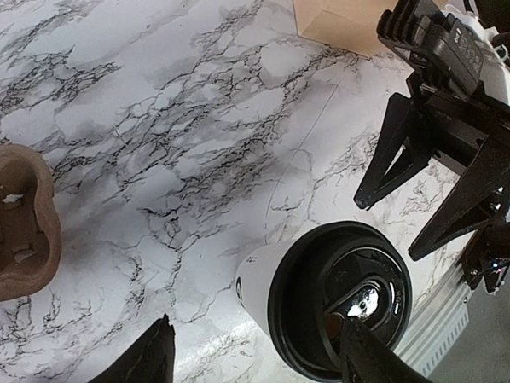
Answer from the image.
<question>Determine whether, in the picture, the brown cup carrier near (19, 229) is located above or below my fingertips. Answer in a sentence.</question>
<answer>The brown cup carrier near (19, 229) appears above the fingertips in the picture.</answer>
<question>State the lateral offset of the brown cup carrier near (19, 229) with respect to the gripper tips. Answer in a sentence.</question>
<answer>With respect to the gripper tips, the lateral displacement of the brown cup carrier near (19, 229) is 19.1 centimeters left.</answer>
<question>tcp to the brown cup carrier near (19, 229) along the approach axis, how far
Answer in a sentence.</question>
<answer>The forward distance from the fingertips along the tool axis to the brown cup carrier near (19, 229) is 8.3 centimeters.</answer>
